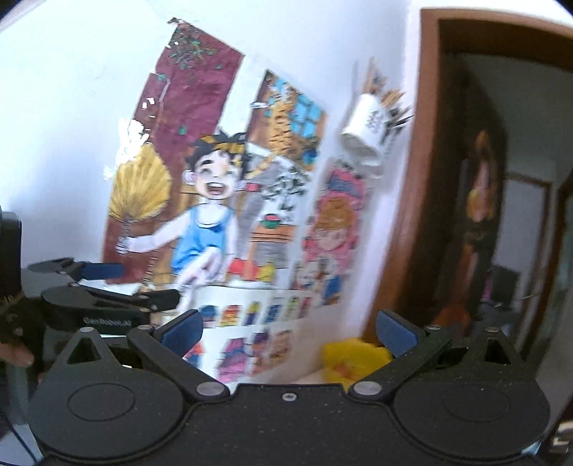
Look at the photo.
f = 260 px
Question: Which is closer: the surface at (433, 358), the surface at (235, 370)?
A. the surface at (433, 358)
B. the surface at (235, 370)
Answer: A. the surface at (433, 358)

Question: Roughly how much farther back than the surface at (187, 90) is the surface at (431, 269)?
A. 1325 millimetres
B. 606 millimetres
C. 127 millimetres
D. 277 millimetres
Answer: B. 606 millimetres

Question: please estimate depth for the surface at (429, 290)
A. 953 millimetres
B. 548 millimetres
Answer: A. 953 millimetres

